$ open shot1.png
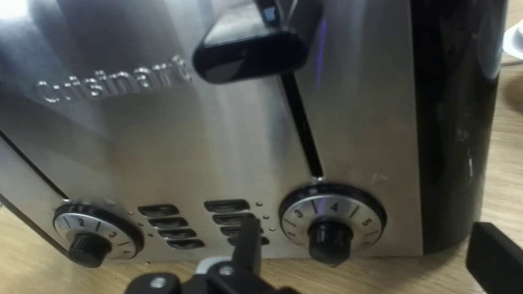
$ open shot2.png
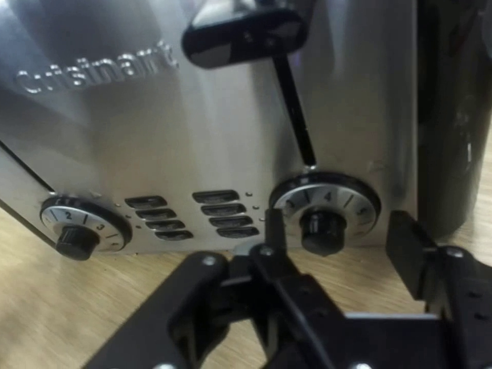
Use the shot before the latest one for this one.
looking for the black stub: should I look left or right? left
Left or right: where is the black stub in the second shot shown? right
